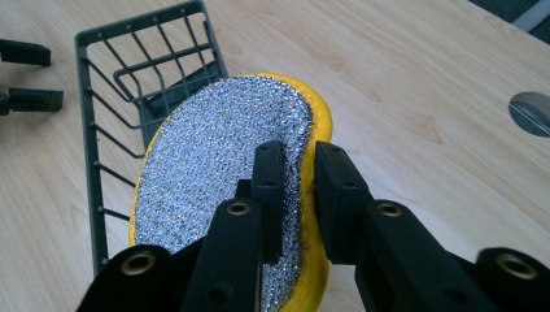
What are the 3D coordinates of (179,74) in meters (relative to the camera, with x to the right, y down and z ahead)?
(-0.102, -0.088, 0.303)

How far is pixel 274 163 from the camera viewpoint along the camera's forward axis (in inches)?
3.47

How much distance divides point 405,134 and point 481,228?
0.098 meters

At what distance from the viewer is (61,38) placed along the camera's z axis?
33.2 centimetres

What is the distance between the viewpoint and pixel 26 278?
229 mm

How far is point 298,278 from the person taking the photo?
0.275 feet

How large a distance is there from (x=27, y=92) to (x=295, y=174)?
29.1cm

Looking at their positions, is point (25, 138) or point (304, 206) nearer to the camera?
point (304, 206)

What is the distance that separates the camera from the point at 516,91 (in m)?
0.274

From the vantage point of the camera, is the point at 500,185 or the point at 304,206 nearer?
the point at 304,206

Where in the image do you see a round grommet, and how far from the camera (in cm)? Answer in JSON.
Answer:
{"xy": [531, 112], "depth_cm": 27.4}

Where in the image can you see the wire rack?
(113, 111)

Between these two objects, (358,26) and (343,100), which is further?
(358,26)

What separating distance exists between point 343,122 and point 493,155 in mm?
135

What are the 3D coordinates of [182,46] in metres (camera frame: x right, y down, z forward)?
(-0.104, -0.125, 0.318)

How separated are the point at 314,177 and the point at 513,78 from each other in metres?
0.302

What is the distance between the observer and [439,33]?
307mm

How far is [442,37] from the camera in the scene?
0.304 meters

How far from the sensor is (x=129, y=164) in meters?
0.266
